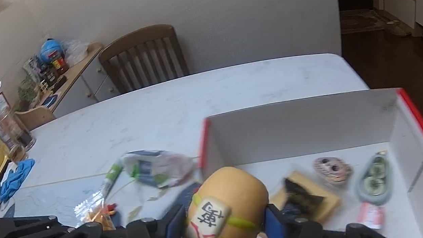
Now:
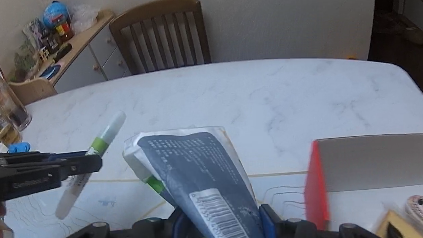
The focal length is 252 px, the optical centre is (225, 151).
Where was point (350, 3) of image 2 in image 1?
[314, 7]
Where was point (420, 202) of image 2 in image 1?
[324, 161]
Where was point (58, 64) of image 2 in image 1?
[56, 94]
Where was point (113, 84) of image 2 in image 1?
[98, 105]
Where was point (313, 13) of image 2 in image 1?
[280, 22]
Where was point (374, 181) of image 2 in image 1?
[282, 149]
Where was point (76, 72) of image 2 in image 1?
[72, 99]
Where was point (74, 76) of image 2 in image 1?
[70, 103]
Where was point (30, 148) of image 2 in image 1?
[34, 163]
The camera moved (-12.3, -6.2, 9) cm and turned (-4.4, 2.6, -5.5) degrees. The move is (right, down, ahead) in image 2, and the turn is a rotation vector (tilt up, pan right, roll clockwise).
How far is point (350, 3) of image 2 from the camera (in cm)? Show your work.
In image 1: (314, 7)
Lens distortion: too large to triangulate
Depth by eye ~ 93.7 cm
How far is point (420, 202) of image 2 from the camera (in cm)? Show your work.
In image 1: (324, 161)
Lens distortion: too large to triangulate
Depth by eye ~ 23.7 cm
